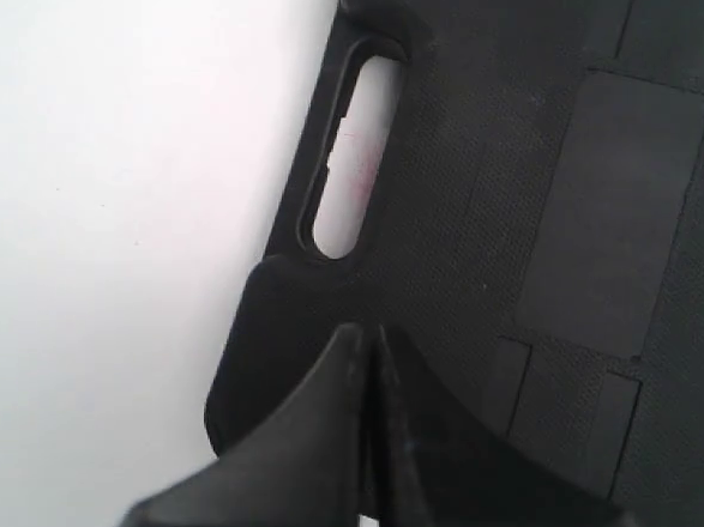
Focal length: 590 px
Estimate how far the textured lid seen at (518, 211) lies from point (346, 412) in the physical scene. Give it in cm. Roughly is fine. Roughly 16 cm in a straight line.
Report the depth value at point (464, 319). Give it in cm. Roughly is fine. Point (464, 319) sits about 22 cm away.
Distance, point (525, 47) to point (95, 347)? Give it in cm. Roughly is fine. That's roughly 25 cm.
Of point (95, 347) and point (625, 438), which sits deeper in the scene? Point (95, 347), by depth.
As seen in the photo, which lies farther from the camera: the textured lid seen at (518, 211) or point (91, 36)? The farther one is point (91, 36).
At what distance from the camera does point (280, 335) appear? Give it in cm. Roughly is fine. Around 23 cm.
